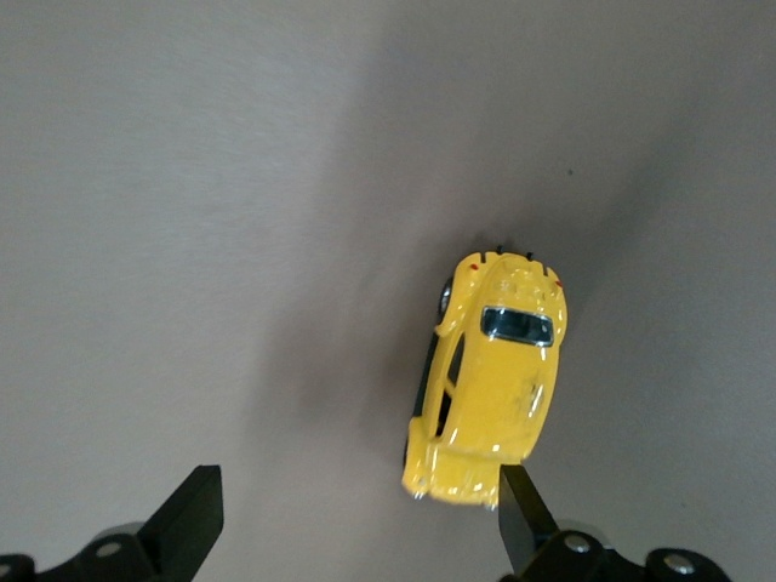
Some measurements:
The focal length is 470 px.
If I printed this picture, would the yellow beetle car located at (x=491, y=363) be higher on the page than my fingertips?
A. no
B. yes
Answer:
B
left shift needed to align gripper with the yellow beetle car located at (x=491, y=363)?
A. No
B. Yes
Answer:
A
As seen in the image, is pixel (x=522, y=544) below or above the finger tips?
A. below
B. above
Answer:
A
